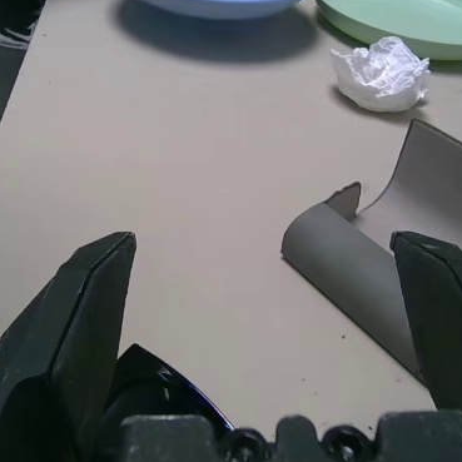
> For my lab report, what is the width of the tissue wad? A rough figure will do.
0.06 meters
> How far from the camera would you say the green plate is? A rough figure will do.
0.51 meters
> How much distance lies between the green plate at [442, 20] and the tissue wad at [382, 77], point to point? A rough figure will do.
0.24 meters
